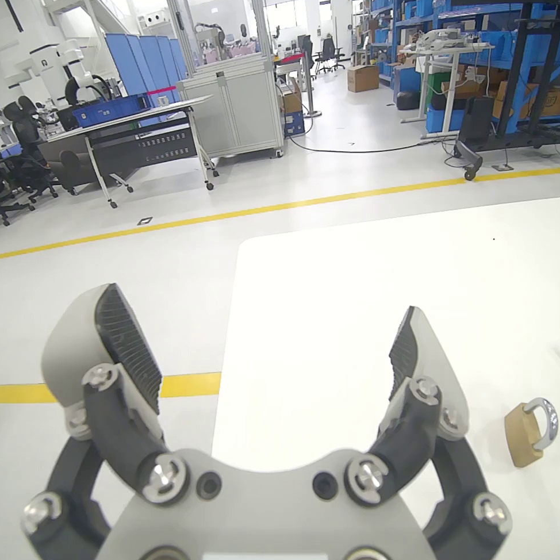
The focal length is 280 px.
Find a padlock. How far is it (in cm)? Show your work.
Location: (527, 436)
Endpoints: (522, 403), (542, 457)
Apparent size = sqrt((542 - 522)^2 + (457 - 403)^2) = 58 px
True size: about 4.3 cm
Distance from the camera = focal length * true size / apparent size = 280 * 4.3 / 58 = 20.8 cm
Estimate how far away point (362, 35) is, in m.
5.863
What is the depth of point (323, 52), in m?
5.804
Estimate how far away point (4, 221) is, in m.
3.103
